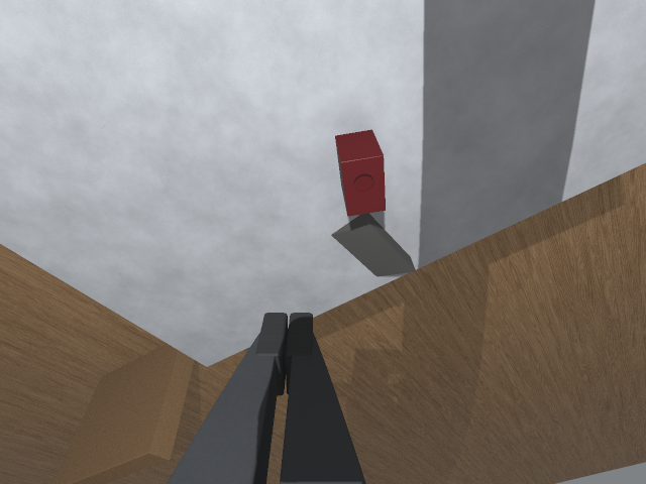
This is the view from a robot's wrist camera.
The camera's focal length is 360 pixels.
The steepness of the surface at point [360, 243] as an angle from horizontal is 27°.
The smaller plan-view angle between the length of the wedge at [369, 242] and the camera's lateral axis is 50°.
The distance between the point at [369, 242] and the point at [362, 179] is 12.5 centimeters.
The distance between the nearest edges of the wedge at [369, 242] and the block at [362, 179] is 4.1 centimeters.
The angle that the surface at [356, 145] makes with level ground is 90°.
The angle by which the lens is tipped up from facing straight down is 40°.
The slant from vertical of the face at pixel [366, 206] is 90°.
